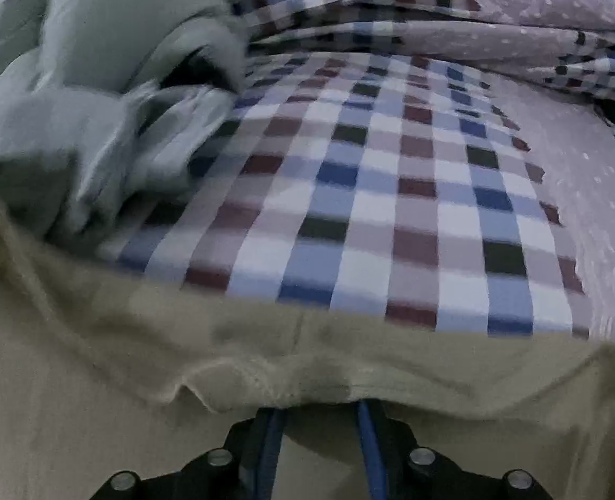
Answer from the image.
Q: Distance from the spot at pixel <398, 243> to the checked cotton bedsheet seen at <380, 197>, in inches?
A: 1.5in
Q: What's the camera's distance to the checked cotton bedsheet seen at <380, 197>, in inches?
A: 7.9in
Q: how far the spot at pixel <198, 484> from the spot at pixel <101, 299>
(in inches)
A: 4.5in
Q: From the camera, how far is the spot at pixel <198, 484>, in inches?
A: 2.2in
